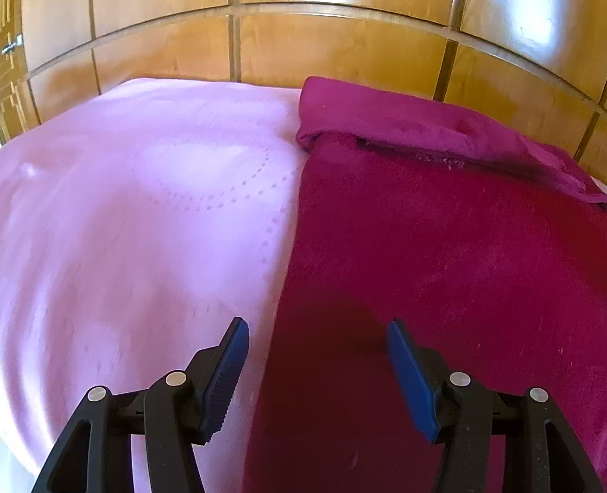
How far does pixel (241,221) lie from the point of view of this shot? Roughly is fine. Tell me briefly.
Pixel (241,221) is at a depth of 18 centimetres.
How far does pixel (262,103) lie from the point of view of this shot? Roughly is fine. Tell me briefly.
Pixel (262,103) is at a depth of 35 centimetres.
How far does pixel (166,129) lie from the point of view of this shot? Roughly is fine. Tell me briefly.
Pixel (166,129) is at a depth of 29 centimetres.
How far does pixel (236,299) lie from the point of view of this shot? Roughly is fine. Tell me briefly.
Pixel (236,299) is at a depth of 14 centimetres.
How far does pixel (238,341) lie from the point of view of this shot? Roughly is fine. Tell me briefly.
Pixel (238,341) is at a depth of 10 centimetres.
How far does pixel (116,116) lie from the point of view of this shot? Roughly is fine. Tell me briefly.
Pixel (116,116) is at a depth of 35 centimetres.
